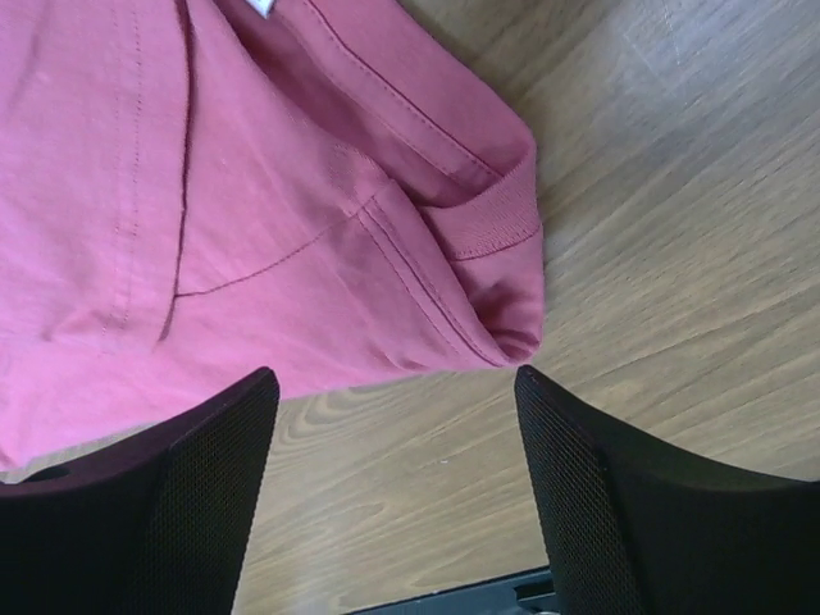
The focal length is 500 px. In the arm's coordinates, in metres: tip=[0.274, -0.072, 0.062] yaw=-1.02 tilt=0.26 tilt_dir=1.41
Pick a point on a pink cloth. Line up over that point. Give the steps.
Pink cloth: pixel (291, 191)
Spot straight below the gripper: (414, 307)
Offset right in the image ≈ -0.041 m
Offset up in the image ≈ 0.036 m
Image right, in the arm's axes = (cos(yaw), sin(yaw)) = (cos(-1.02), sin(-1.02)) = (0.523, -0.852)
Image up, in the arm's axes = (-sin(yaw), cos(yaw)) = (0.852, 0.523)
Move = offset right × image right + offset up × image up = -0.041 × (0.523, -0.852) + 0.036 × (0.852, 0.523) = (0.009, 0.054) m
Target = tip + move = (0.274, -0.072) + (0.009, 0.054) = (0.283, -0.018) m
Distance to move = √(0.009² + 0.054²) = 0.055 m
Lined up before the move (within 0.02 m)? 0.055 ≥ 0.02, so no
